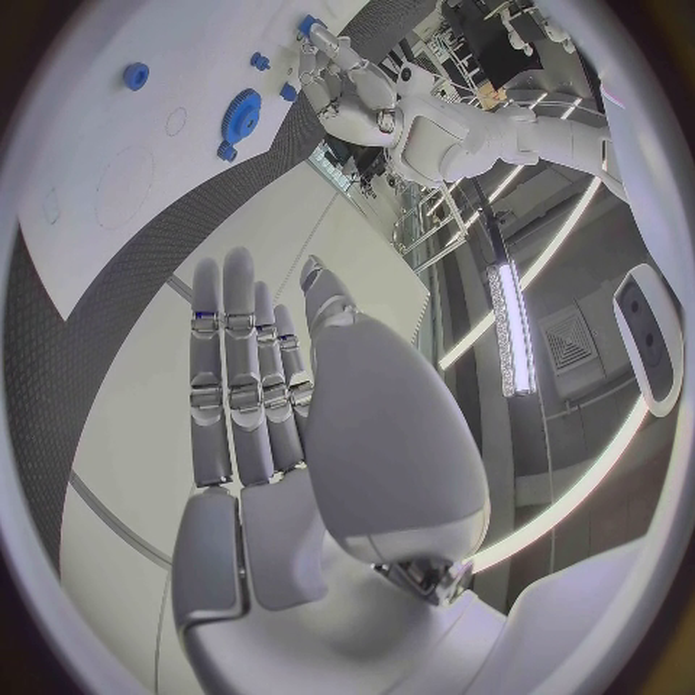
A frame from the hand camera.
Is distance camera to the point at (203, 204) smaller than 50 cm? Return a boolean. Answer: True
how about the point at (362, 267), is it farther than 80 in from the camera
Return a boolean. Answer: False
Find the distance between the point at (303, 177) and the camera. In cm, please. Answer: 111.8 cm
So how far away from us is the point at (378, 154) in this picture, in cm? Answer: 154.0 cm
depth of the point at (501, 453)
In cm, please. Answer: 174.4 cm
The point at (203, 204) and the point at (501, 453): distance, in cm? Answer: 286.6 cm
